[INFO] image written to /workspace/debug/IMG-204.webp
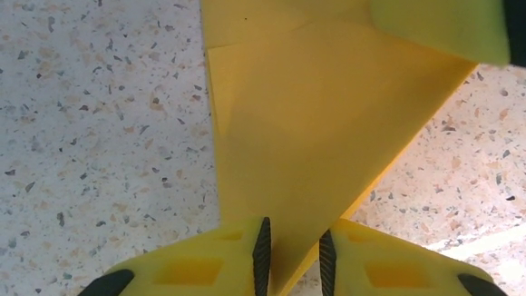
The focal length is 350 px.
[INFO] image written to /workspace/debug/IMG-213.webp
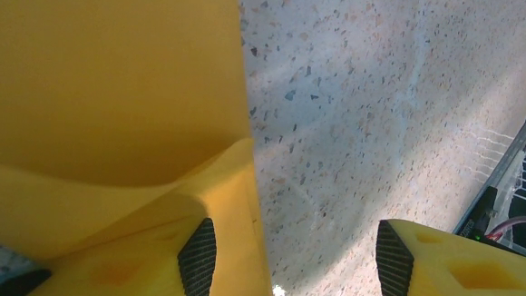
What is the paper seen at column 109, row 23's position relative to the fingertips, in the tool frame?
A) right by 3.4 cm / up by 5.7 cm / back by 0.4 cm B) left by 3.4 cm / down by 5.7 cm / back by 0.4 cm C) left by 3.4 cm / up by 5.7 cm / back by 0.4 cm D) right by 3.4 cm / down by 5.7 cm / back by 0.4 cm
C
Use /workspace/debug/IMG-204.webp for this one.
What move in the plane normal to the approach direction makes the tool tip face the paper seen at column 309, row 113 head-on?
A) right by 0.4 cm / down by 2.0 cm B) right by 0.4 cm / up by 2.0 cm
B
